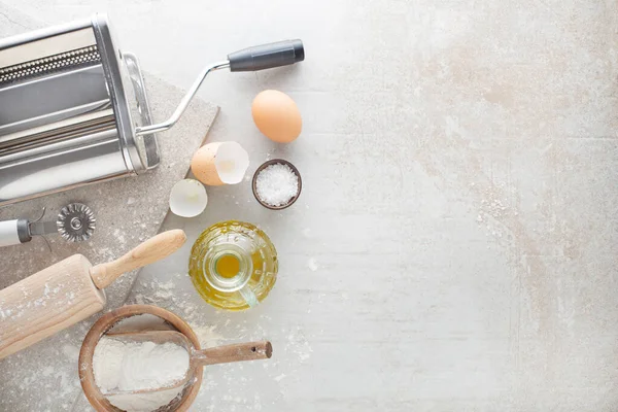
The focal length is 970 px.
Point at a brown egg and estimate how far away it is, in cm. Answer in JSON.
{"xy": [277, 115], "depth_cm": 96.7}
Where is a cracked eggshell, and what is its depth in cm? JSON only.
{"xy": [220, 164], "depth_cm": 97.8}
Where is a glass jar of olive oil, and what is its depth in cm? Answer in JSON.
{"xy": [233, 265], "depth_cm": 98.2}
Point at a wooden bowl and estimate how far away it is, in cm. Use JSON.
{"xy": [274, 163], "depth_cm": 99.7}
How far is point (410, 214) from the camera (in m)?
1.030
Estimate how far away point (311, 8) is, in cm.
102.8
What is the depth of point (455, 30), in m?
1.038
